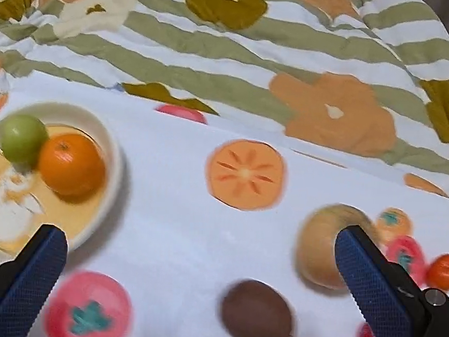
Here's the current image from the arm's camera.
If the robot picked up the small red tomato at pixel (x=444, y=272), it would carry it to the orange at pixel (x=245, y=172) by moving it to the left in the frame.
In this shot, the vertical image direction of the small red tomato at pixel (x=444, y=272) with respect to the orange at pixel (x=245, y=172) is down.
